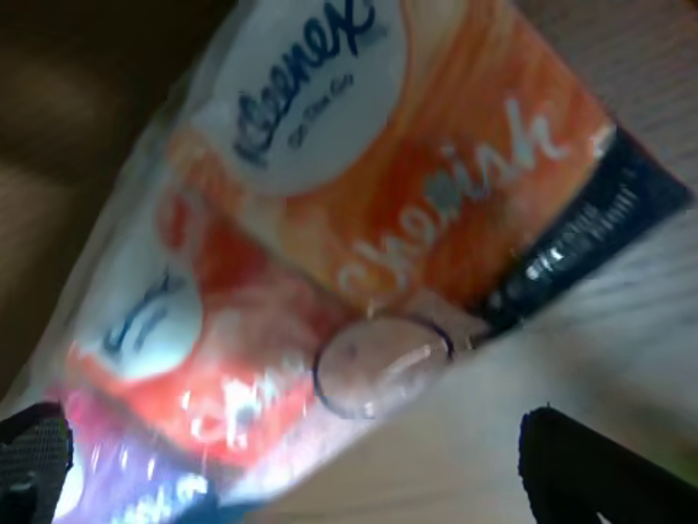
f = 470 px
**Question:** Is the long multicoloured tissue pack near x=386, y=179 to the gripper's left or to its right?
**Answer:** right

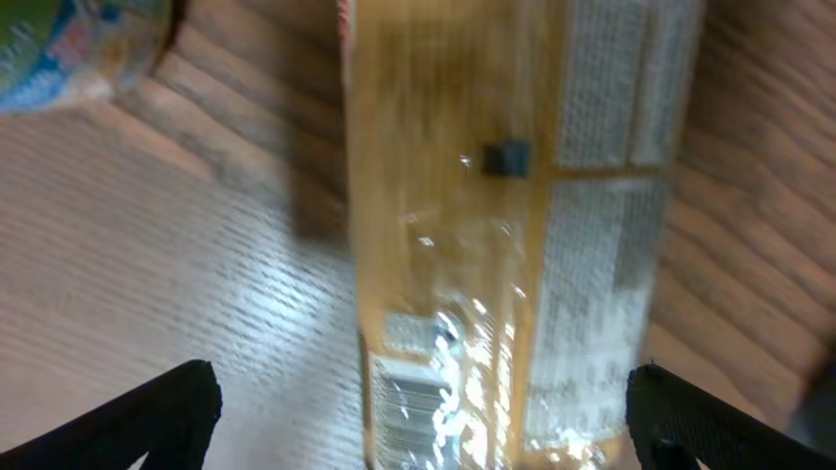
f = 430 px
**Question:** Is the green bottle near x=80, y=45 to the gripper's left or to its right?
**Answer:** left

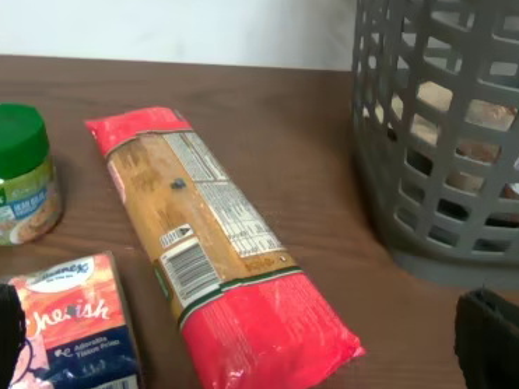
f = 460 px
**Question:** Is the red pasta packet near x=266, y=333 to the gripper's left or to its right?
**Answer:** right

